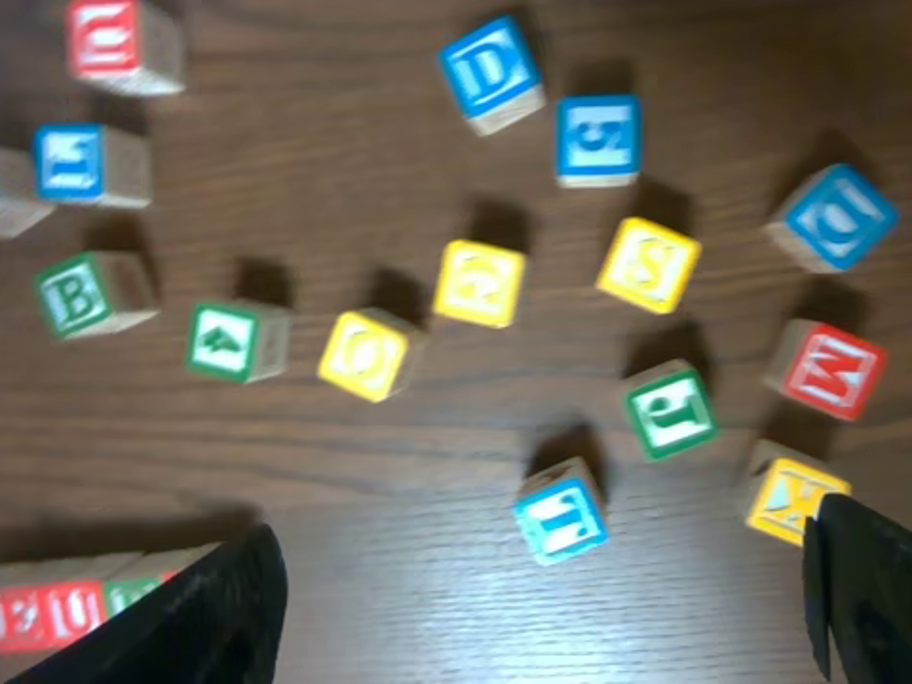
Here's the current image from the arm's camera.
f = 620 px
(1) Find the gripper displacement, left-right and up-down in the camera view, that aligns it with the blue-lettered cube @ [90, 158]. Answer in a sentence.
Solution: Before approaching the blue-lettered cube @ [90, 158], the arm must first move 7.4 in to the left and 1.3 in up.
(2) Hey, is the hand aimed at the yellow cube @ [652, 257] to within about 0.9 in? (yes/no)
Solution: No
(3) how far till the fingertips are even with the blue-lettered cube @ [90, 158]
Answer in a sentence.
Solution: The remaining forward travel before the fingers are even with the blue-lettered cube @ [90, 158] is 7.7 in.
